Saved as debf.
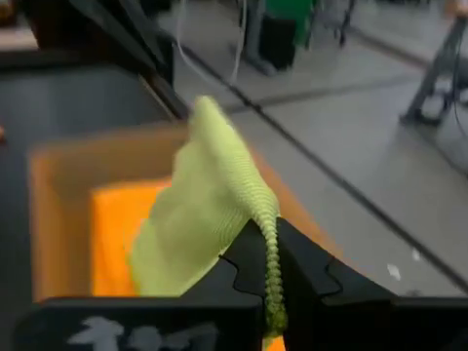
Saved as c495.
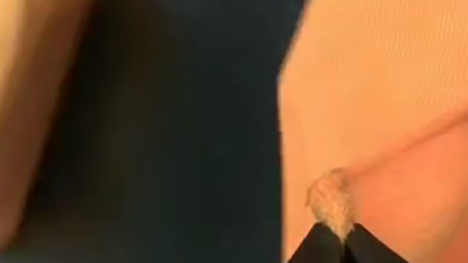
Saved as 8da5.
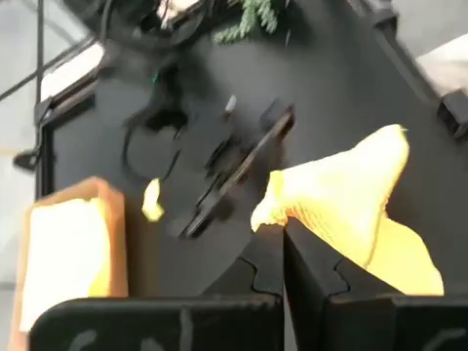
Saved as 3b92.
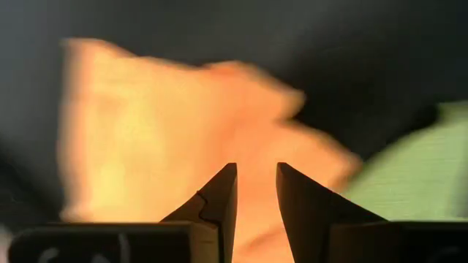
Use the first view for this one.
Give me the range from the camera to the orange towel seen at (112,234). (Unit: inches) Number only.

9.3

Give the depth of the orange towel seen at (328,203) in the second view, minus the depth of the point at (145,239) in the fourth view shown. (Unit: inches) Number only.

3.3

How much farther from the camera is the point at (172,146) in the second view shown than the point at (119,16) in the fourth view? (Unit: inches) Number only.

4.0

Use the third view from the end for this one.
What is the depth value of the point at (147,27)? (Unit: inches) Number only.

12.7

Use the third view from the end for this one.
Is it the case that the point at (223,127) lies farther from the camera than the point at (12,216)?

Nope

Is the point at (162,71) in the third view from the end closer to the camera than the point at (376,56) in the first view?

Yep

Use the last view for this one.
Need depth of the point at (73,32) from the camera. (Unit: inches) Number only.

7.0

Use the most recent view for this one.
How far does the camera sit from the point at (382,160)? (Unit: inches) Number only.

5.7

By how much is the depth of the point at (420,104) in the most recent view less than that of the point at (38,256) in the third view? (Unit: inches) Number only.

15.4

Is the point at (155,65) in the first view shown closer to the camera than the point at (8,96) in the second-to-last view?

Yep

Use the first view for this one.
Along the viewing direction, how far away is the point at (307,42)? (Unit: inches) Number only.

133.7

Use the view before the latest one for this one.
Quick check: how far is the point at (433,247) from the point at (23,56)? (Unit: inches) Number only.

133.0

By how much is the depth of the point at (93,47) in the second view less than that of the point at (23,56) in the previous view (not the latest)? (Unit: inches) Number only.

97.3

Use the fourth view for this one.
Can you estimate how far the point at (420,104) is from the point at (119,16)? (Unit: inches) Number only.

8.2

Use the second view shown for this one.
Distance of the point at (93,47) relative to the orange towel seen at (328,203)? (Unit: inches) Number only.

10.3

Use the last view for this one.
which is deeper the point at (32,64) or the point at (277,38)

point at (32,64)

